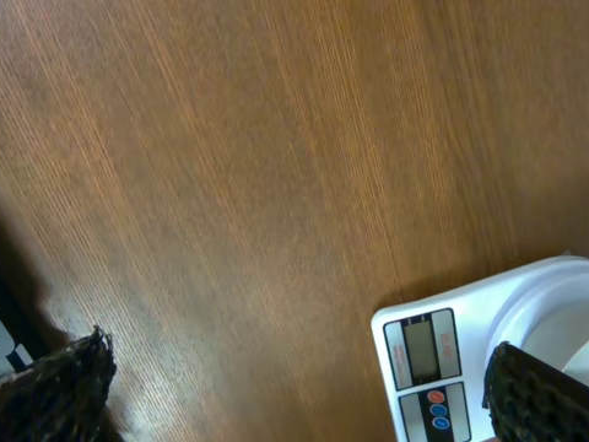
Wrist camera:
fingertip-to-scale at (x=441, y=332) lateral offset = Right by 106 millimetres
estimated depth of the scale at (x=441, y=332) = 313 millimetres
